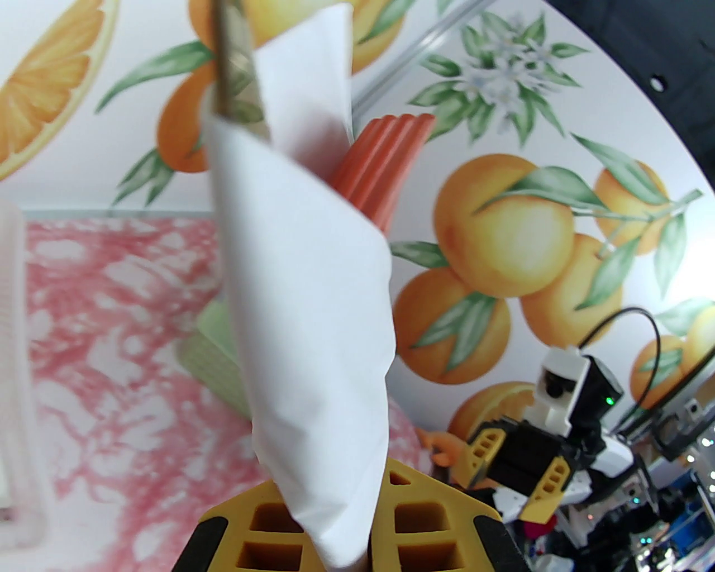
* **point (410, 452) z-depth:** 71.8cm
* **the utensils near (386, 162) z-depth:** 7.0cm
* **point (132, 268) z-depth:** 49.4cm
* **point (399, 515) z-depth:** 6.9cm
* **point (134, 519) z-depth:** 26.8cm
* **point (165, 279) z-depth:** 53.7cm
